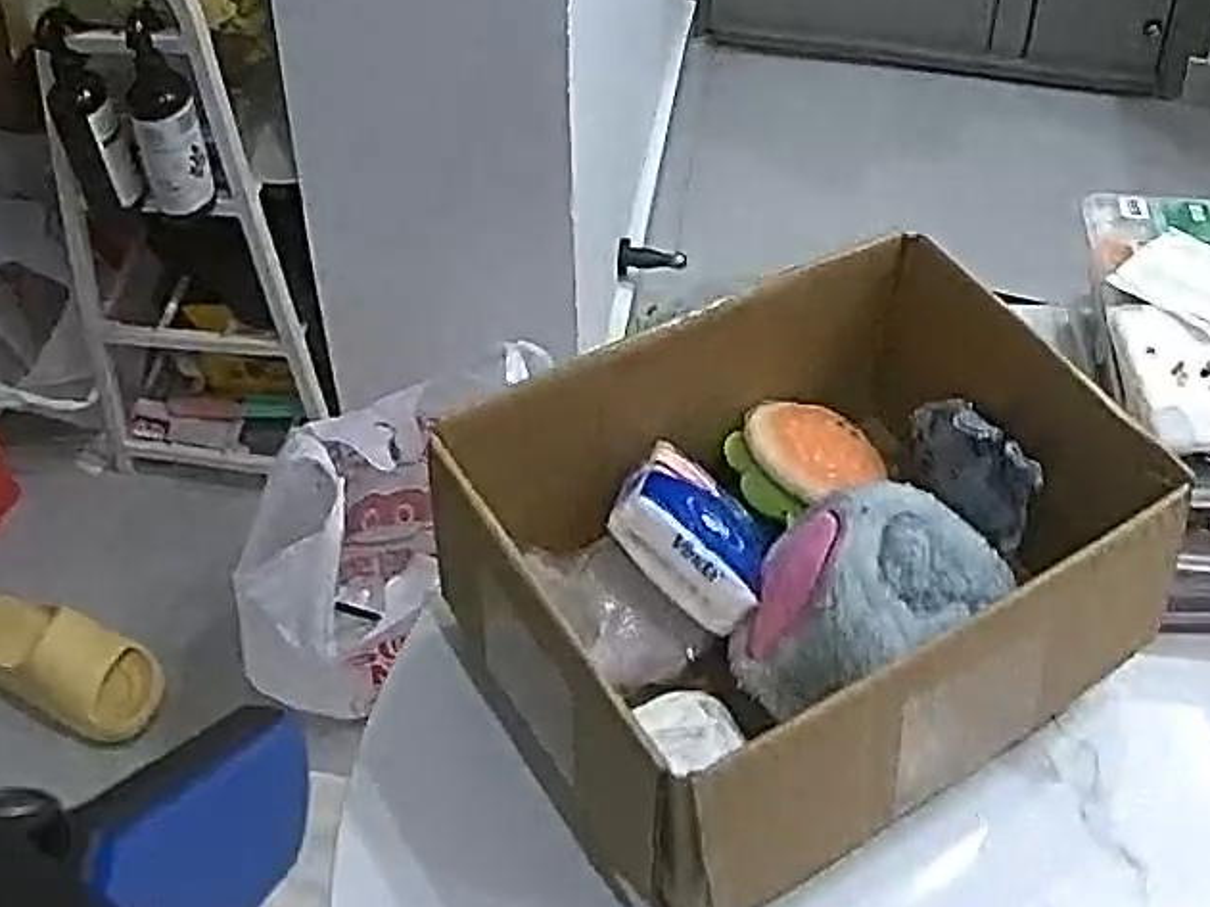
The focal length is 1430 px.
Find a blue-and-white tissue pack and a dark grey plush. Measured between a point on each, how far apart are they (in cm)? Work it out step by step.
Blue-and-white tissue pack: pixel (691, 539), depth ≈ 44.8 cm
Dark grey plush: pixel (978, 463), depth ≈ 51.7 cm
Difference in the image plane ≈ 10.2 cm
Depth difference = 51.7 - 44.8 = 6.9 cm
Distance = √(difference in the image plane² + depth difference²) = √(10.2² + 6.9²) = 12.3 cm
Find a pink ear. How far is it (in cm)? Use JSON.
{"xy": [794, 574], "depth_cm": 45.1}
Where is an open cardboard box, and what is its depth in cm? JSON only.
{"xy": [911, 712], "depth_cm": 40.7}
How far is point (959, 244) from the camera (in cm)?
185.1
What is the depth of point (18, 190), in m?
1.308
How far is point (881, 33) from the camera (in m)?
2.137
